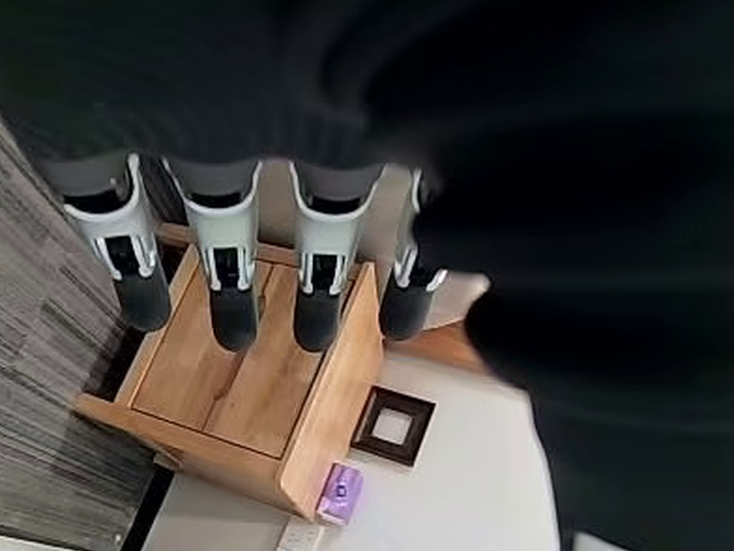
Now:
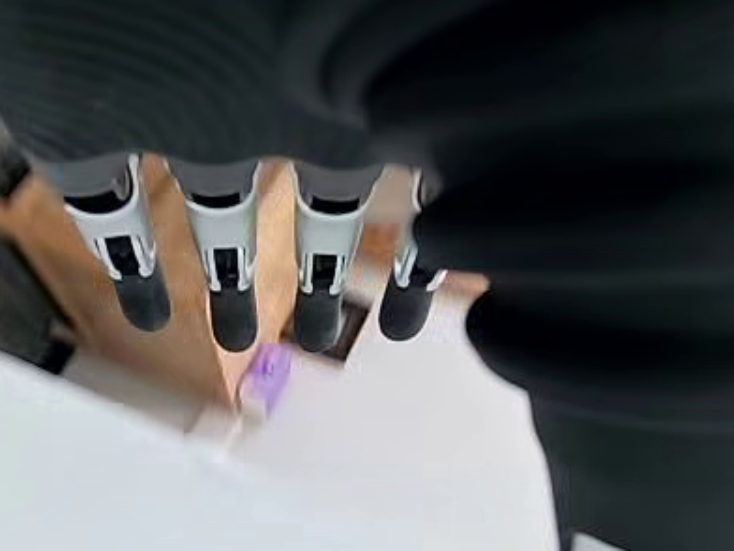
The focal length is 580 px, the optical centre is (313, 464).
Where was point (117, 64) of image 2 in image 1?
on the gripper
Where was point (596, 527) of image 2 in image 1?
on the gripper
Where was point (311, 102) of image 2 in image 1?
on the gripper
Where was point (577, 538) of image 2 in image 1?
on the gripper
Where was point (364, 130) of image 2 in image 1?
on the gripper
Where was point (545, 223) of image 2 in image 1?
on the gripper
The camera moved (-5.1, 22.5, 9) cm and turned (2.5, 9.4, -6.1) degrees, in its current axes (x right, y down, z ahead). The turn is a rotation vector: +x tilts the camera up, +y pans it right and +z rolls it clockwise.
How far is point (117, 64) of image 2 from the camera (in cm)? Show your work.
Match in image 1: it moves with the camera, so can't triangulate
Estimated depth ≈ 6.3 cm
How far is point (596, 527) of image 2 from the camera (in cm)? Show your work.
Match in image 1: it moves with the camera, so can't triangulate
Estimated depth ≈ 6.3 cm
